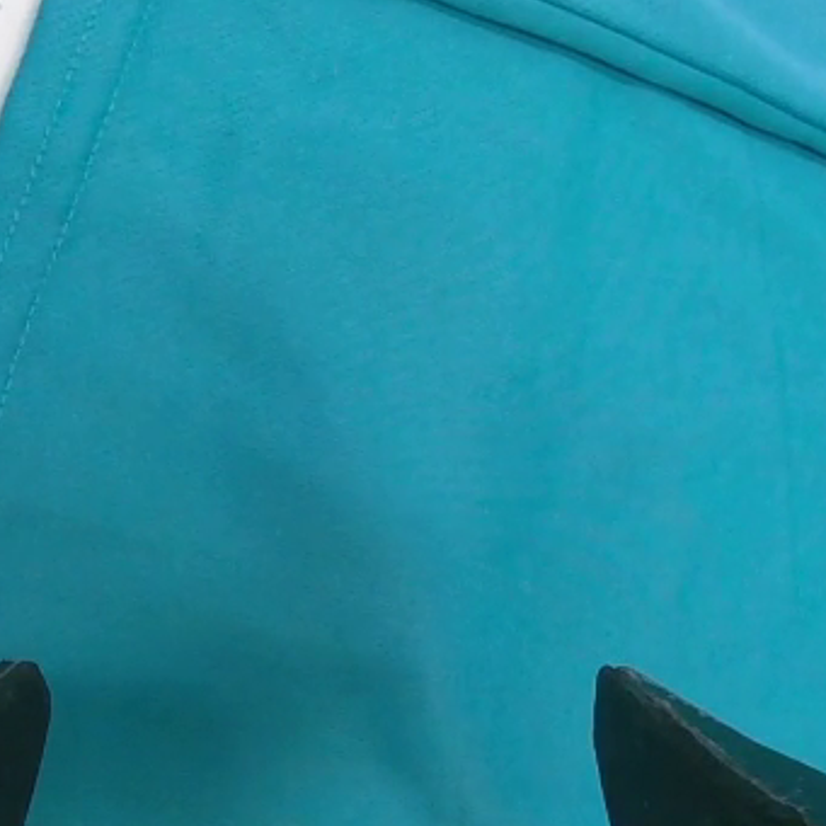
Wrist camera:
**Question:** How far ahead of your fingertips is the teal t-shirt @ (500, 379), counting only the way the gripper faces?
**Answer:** around 8.5 cm

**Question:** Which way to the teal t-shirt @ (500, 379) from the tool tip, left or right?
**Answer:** right

